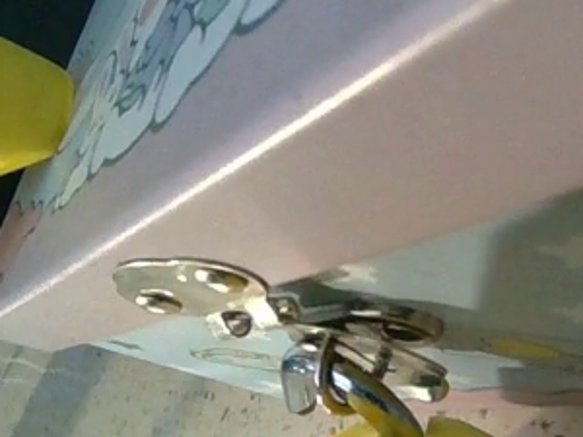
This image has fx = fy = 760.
Input: Could you check if the key at <381, 410> is closer to the camera than 150 mm?
Output: yes
Input: What depth would a depth sensor at the camera report for the tiny metal padlock at <304, 377>? Answer in a sentence.
Output: The tiny metal padlock at <304, 377> has a depth from the camera of 92 mm.
Input: Work out whether the point at <170, 101> or the point at <74, 317> is the more distant one. Answer in a sentence.
Output: Seen from the camera, of the point at <170, 101> and the point at <74, 317> the further one is the point at <74, 317>.
